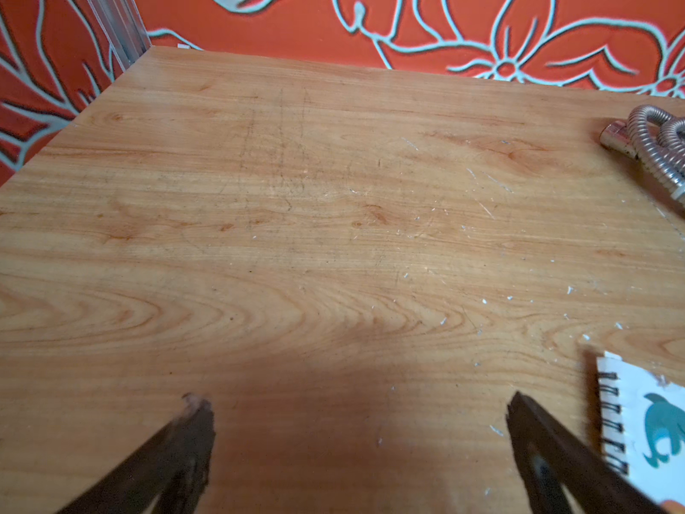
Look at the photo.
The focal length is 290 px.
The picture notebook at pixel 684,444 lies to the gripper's right.
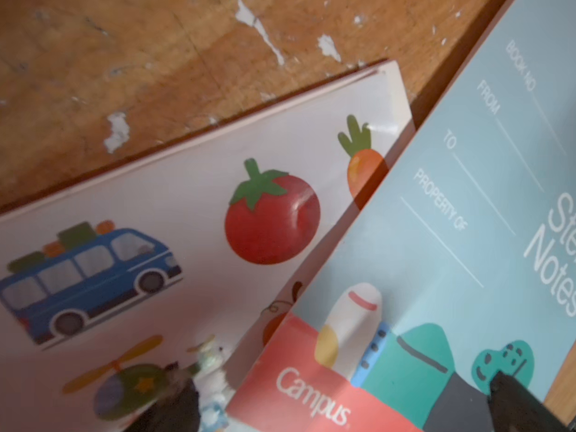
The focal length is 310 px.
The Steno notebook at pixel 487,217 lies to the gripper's right.
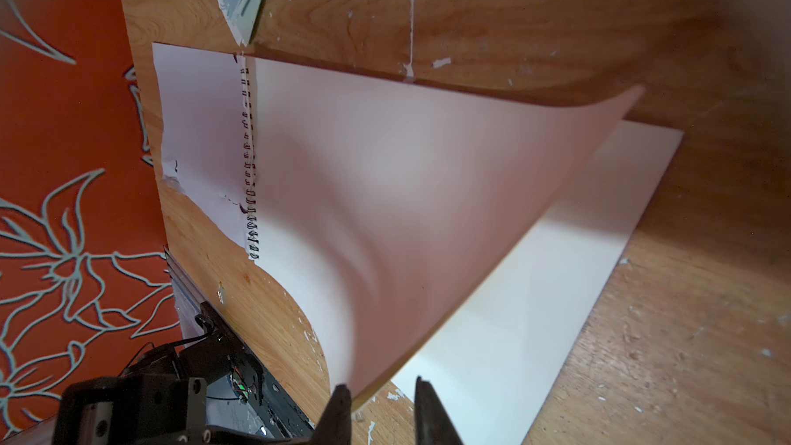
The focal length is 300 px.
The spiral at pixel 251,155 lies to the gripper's left.
